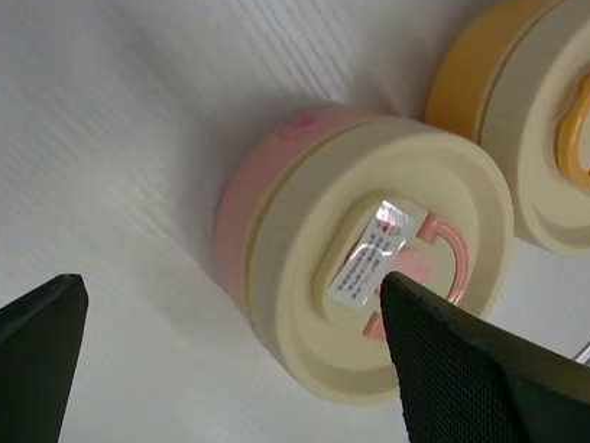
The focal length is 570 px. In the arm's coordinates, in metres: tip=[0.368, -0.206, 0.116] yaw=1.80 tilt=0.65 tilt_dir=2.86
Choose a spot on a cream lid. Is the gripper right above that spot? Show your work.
Cream lid: at (405, 196)
Spot straight below the gripper: (148, 193)
Gap right in the image ≈ 0.087 m
Gap up in the image ≈ 0.005 m
Image right, in the arm's axes = (cos(yaw), sin(yaw)) = (cos(1.80), sin(1.80)) = (-0.227, 0.974)
Image up, in the arm's axes = (-sin(yaw), cos(yaw)) = (-0.974, -0.227)
Move = gap right * image right + gap up * image up = 0.087 * (-0.227, 0.974) + 0.005 * (-0.974, -0.227) = (-0.025, 0.084) m
Goal = tip + move = (0.368, -0.206) + (-0.025, 0.084) = (0.343, -0.122) m
Length of the move = sqrt((-0.025)^2 + 0.084^2) = 0.088 m
Lined up (within 0.02 m)? 0.088 >= 0.02, so no
